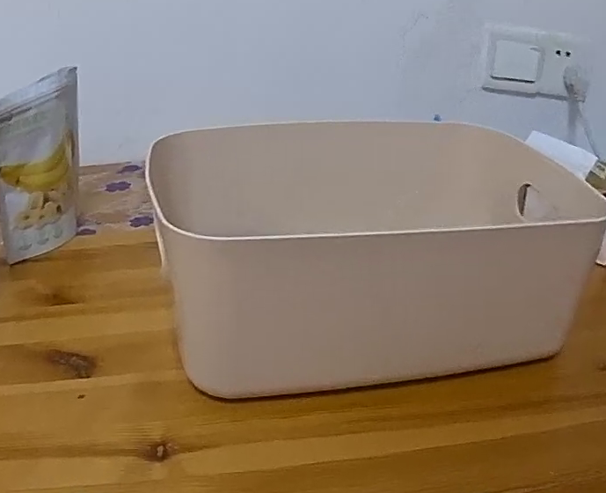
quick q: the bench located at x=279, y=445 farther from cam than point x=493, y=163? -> No
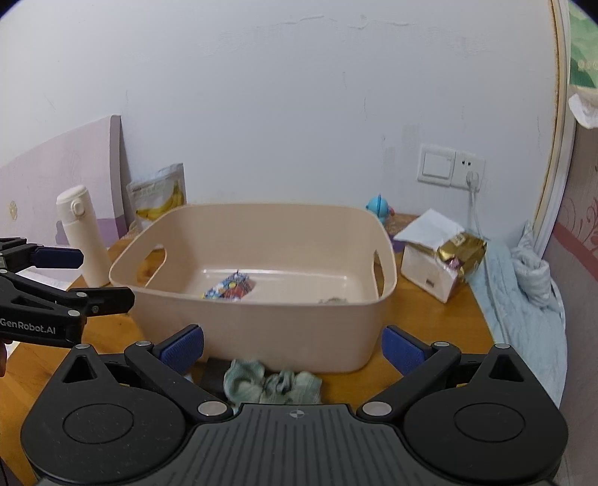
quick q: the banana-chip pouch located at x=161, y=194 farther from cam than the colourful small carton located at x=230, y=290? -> Yes
